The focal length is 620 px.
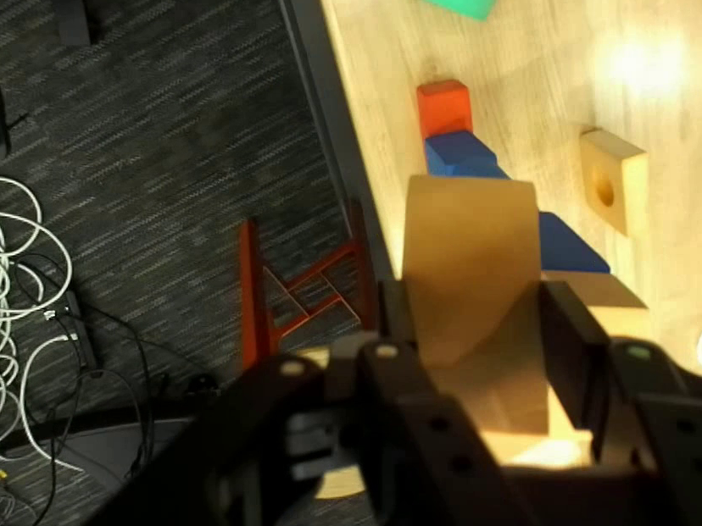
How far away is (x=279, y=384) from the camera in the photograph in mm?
112

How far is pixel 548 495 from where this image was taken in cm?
8.9

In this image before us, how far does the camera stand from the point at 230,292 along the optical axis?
166.4 cm

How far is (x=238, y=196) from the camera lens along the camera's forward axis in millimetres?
1547

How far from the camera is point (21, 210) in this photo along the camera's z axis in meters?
1.489

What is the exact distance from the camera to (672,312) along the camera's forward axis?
667mm

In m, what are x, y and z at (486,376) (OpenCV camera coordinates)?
(0.035, 0.029, 0.159)

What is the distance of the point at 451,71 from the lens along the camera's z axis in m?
0.518

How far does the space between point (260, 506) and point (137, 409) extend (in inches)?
64.30

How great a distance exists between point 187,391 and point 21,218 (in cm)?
60.4

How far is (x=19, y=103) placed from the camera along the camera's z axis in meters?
1.385

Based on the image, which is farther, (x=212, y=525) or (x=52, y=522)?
(x=52, y=522)

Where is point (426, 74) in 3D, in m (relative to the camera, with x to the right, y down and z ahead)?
(0.064, -0.158, 0.517)

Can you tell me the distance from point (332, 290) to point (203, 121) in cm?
51.4

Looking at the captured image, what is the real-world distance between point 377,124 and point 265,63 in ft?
3.183

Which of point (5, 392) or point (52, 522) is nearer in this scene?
point (5, 392)

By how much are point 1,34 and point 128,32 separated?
0.257m

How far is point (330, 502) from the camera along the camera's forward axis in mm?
2120

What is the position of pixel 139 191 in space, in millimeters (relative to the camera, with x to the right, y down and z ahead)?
(-509, -172, 1507)

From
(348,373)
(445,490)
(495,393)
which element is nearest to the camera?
(445,490)

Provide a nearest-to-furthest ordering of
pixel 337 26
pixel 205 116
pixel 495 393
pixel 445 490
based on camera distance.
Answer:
pixel 445 490, pixel 495 393, pixel 337 26, pixel 205 116

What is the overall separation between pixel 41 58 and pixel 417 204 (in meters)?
1.423

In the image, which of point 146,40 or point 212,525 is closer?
point 212,525
